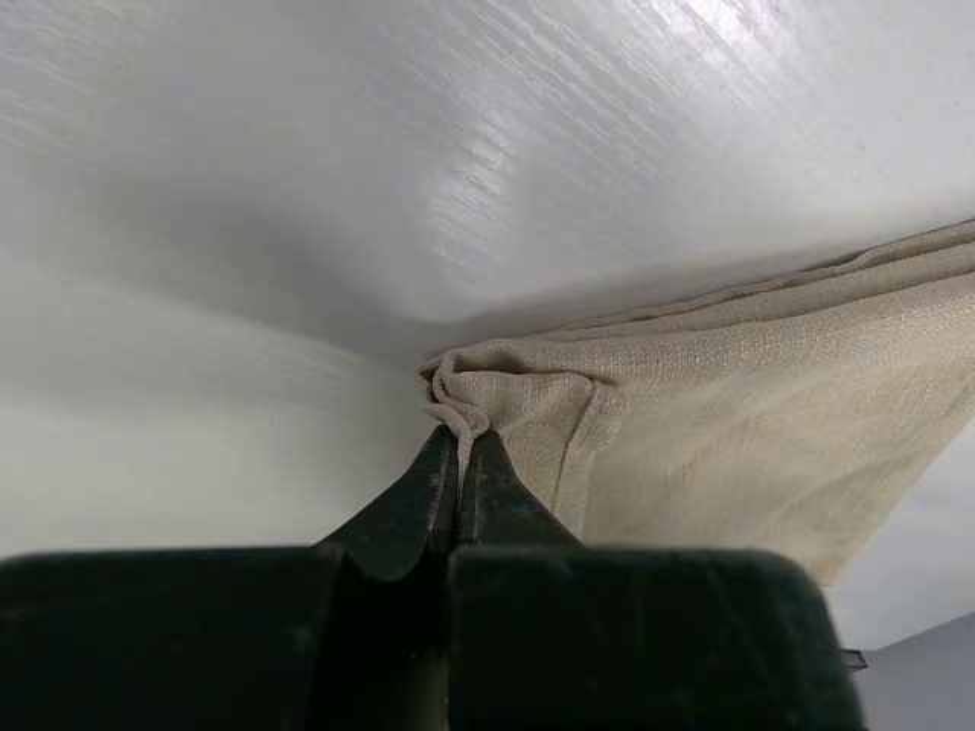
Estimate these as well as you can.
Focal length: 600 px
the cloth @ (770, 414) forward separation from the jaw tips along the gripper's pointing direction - 3.0 cm
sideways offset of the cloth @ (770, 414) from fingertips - Right by 9.7 cm
